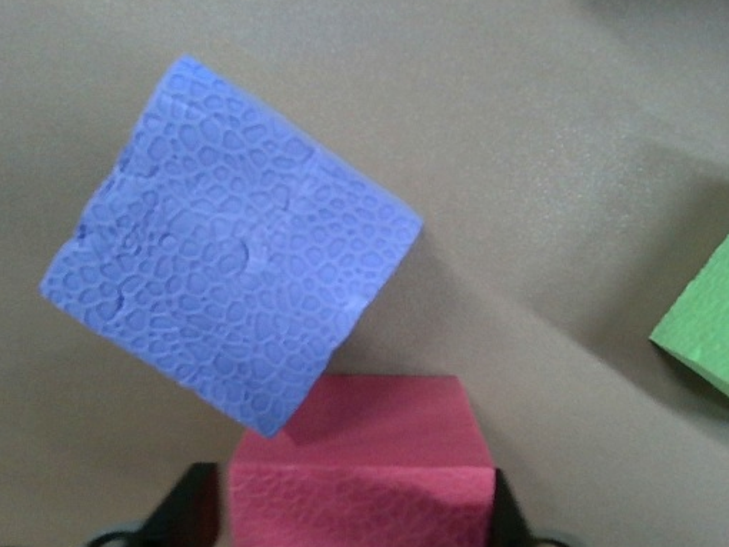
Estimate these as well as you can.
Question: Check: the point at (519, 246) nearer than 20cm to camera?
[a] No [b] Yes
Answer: b

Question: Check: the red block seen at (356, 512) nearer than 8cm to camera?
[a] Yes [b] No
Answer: b

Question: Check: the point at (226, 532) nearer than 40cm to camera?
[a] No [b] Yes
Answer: b

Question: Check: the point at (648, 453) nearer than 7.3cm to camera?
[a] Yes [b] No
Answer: b

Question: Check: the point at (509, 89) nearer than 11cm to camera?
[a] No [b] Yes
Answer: a

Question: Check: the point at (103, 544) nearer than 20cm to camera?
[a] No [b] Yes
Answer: b

